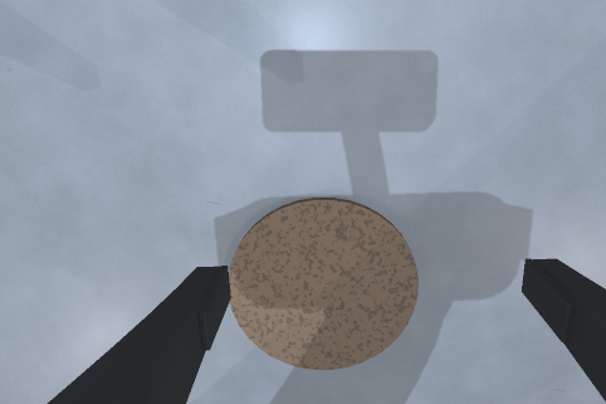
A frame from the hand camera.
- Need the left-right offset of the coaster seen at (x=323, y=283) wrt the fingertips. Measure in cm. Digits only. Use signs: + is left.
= 1.7
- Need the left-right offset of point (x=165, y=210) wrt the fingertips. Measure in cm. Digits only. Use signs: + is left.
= 10.0
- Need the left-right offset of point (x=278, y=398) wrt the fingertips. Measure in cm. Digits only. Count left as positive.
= 4.5
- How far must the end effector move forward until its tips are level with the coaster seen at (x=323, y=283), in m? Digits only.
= 0.081
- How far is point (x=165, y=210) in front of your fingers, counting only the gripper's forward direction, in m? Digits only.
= 0.085
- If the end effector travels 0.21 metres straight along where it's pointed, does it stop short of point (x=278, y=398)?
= No.
